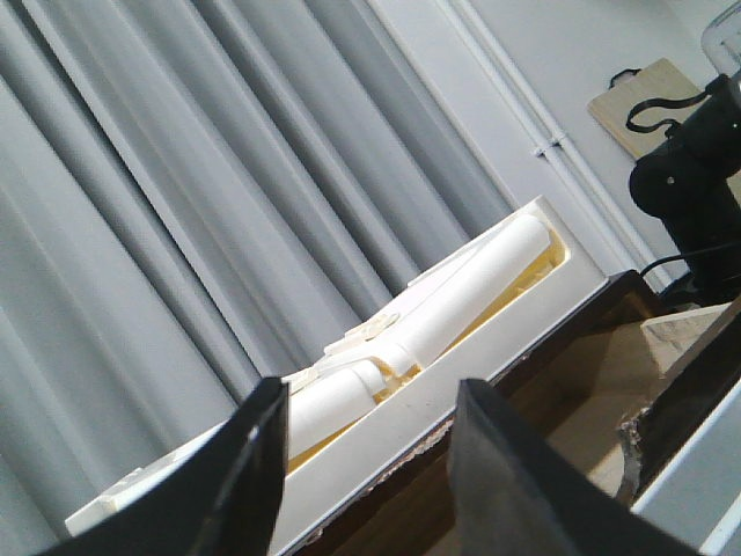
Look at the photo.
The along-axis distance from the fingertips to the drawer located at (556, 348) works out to twenty centimetres.
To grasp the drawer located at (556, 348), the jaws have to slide right.
